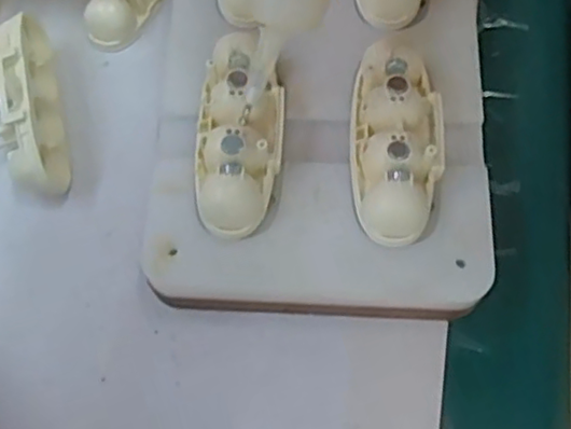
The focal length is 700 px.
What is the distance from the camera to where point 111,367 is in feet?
0.671

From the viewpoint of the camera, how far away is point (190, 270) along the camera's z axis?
0.198 m

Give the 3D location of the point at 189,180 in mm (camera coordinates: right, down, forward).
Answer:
(-29, -10, 205)

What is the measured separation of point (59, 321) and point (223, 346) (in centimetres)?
5.0

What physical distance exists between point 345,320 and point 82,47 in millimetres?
135

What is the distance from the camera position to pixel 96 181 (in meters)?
0.230

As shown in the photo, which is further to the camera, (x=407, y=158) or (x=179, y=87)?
(x=179, y=87)

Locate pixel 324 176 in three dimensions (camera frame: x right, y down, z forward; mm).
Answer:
(12, -11, 206)

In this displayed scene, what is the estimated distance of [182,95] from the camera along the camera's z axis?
0.221 metres

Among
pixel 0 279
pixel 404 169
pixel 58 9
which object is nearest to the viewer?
pixel 404 169

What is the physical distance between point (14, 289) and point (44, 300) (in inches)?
0.42

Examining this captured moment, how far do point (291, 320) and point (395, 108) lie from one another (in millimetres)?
70

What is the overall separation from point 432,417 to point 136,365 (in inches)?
3.40

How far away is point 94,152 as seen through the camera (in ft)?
0.769

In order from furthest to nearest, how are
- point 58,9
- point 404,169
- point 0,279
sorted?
point 58,9 → point 0,279 → point 404,169

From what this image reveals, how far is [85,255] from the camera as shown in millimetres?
216

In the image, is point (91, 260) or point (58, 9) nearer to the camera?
point (91, 260)

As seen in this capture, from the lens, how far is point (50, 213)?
224 mm

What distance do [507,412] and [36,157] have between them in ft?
0.524

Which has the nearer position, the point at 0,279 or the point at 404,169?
the point at 404,169

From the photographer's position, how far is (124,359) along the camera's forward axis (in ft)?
0.674

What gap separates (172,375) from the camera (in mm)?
204

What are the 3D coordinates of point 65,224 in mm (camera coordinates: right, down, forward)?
(-71, 3, 222)
